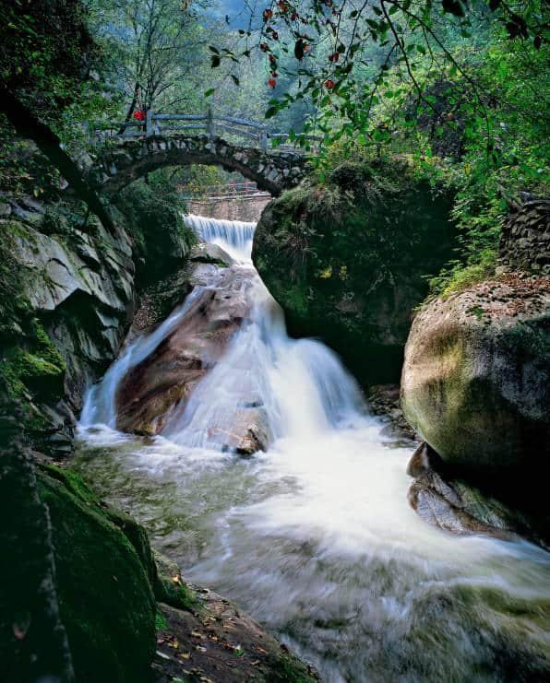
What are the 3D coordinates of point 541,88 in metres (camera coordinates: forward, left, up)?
(6.05, -3.97, 3.77)

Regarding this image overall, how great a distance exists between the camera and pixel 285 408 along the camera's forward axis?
7938 millimetres

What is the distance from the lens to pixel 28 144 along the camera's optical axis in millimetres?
7406

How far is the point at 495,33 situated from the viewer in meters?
6.20

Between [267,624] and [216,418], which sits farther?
[216,418]

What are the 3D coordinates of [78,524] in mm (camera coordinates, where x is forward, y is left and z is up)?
(1648, 797, -746)

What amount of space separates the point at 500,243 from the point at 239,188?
24761mm

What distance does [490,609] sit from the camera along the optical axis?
3148mm

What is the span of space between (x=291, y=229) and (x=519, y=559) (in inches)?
283

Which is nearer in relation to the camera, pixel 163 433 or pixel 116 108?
pixel 163 433

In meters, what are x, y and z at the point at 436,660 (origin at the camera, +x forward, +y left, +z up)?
(2.75, -1.10, -2.16)

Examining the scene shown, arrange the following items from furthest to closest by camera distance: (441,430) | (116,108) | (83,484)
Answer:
(116,108)
(441,430)
(83,484)

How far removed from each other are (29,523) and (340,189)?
27.7 feet

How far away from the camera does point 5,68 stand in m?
5.16

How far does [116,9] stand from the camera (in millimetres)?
13867

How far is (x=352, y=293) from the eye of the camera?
8.58m

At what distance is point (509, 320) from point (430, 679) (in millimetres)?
2979

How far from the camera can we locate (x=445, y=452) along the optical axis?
177 inches

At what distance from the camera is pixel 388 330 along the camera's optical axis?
837cm

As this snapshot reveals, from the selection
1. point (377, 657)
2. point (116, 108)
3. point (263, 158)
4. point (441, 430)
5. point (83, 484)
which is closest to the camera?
point (83, 484)

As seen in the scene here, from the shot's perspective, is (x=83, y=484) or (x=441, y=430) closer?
(x=83, y=484)

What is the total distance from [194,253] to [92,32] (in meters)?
6.95

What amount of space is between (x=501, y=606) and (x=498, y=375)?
1898mm
